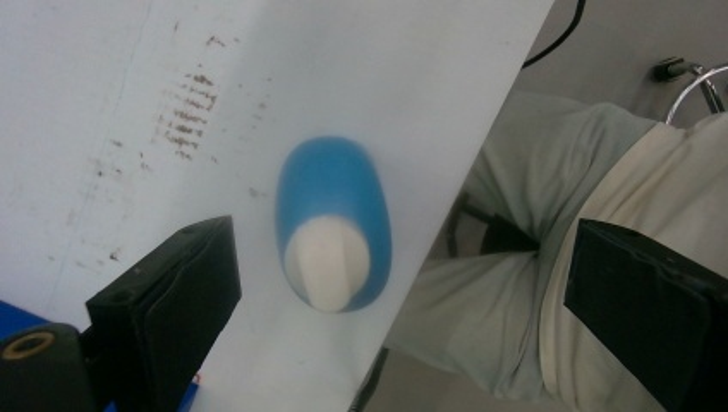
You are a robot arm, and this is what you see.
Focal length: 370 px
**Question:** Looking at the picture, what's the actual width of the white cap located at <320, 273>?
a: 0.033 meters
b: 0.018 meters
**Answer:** a

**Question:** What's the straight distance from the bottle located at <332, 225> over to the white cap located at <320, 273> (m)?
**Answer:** 0.019 meters

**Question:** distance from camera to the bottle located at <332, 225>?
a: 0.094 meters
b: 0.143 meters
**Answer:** b

